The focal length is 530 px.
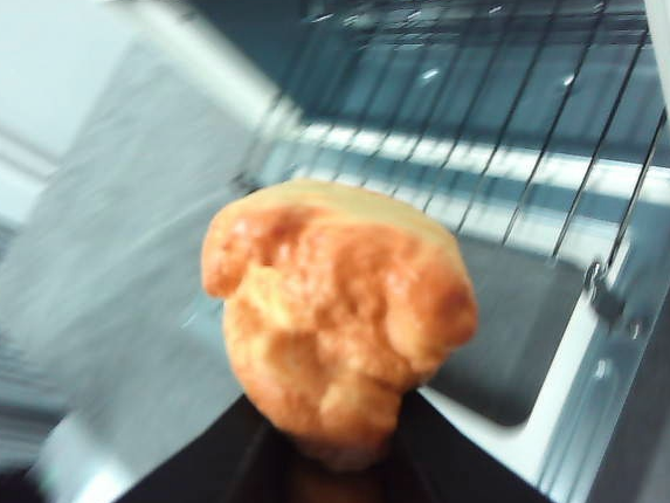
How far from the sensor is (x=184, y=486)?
0.236ft

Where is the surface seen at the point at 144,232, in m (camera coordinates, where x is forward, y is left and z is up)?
(0.567, 0.205, 0.021)

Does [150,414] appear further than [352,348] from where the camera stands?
Yes

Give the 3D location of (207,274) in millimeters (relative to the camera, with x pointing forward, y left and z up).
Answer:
(89, 22, -4)

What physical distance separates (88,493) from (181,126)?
1.269 ft

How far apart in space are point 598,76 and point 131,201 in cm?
49.2

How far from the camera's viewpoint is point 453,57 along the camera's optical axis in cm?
37.8

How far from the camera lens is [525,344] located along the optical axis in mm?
292

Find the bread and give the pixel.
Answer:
(336, 312)

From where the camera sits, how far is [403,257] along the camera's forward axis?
3.29 inches

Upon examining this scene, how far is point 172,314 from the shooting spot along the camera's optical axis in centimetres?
48.4

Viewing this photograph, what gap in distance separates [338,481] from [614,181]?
0.226 meters

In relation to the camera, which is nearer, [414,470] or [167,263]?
[414,470]

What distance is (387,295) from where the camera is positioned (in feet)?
0.270

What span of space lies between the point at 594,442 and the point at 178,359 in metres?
0.331

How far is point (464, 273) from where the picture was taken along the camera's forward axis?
0.292ft

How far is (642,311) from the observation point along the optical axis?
231 millimetres
